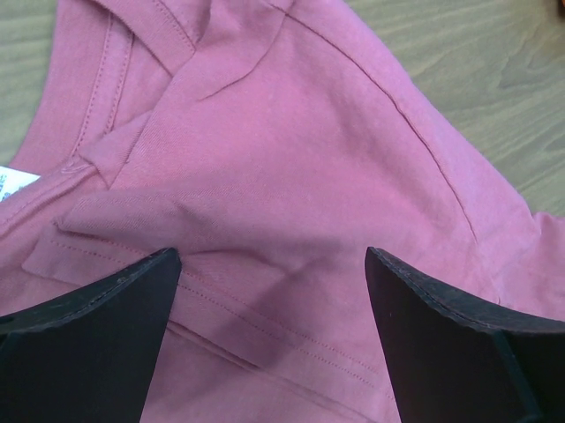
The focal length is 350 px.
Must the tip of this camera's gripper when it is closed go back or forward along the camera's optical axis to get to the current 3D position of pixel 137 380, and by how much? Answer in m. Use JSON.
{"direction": "back", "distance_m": 0.042}

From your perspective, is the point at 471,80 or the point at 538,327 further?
the point at 471,80

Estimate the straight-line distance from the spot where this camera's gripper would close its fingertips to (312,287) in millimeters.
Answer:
43

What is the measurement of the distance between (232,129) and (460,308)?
129mm

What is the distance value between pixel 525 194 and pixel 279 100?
195mm

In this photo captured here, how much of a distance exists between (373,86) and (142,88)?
0.12 m

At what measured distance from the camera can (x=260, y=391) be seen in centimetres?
16.6

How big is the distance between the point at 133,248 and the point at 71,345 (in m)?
0.08

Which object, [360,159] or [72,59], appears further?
[360,159]

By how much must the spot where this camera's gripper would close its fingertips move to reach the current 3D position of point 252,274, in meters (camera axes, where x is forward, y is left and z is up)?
(0.023, 0.010, -0.013)

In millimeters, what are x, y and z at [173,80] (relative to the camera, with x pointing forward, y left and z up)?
(160, 52, 63)

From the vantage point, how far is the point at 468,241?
0.22 metres

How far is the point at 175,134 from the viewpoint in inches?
6.16

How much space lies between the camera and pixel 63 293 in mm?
136

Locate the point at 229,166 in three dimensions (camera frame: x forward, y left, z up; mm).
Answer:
(166, 26, 24)

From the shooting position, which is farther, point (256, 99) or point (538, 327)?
point (256, 99)

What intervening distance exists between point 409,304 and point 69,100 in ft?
0.50

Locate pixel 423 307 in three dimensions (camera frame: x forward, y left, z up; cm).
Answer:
(8.8, -3.5, -2.3)

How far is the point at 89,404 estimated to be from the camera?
0.08 m

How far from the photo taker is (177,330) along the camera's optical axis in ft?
0.51

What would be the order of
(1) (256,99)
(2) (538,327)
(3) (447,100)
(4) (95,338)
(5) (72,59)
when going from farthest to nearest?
(3) (447,100) > (1) (256,99) > (5) (72,59) > (4) (95,338) > (2) (538,327)

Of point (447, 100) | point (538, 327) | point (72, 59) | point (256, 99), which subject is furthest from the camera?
point (447, 100)

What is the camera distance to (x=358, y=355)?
0.19m

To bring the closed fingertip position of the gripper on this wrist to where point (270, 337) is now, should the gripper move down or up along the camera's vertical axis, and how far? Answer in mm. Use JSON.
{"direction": "down", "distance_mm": 44}

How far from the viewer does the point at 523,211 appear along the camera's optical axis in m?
0.24

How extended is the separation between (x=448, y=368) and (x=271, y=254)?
0.351 feet

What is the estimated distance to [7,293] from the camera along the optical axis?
130 mm
